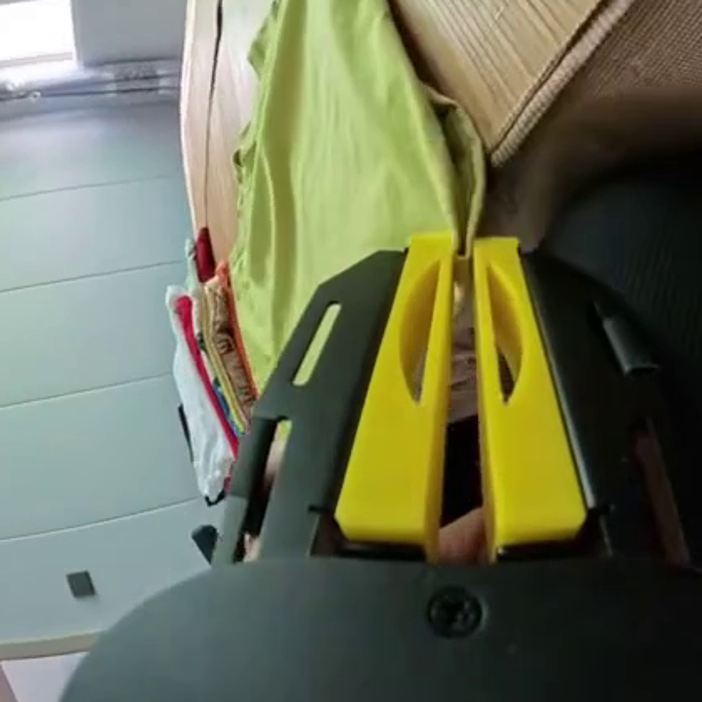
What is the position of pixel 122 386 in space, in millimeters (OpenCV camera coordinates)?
(-959, 175, 1891)

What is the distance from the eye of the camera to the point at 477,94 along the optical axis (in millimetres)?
143

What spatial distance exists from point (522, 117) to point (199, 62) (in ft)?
3.682

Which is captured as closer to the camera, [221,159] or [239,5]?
[239,5]

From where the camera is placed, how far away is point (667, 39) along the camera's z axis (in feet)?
0.285

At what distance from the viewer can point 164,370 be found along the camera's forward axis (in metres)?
1.963

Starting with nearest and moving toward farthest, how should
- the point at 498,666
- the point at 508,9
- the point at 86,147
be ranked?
the point at 498,666
the point at 508,9
the point at 86,147

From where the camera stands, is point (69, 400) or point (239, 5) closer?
point (239, 5)

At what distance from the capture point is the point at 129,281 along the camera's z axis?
2033mm

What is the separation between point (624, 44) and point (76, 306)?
2.255 m

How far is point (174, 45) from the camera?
6.752ft

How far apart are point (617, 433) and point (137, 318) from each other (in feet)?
7.123

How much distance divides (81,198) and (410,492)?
252.8 cm

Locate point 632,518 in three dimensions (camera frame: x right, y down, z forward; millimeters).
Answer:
(38, 26, 57)

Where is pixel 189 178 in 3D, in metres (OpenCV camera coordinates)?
(-0.574, -0.559, 1.501)

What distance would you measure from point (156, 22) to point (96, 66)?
439 mm

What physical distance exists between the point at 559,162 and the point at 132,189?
2.451 metres

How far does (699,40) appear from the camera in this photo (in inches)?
3.34

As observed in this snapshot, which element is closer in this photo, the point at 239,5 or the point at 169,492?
the point at 239,5

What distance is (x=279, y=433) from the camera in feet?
0.277

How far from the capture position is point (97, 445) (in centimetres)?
179.2

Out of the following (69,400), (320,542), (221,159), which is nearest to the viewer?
(320,542)

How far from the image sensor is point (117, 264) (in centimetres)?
204.1
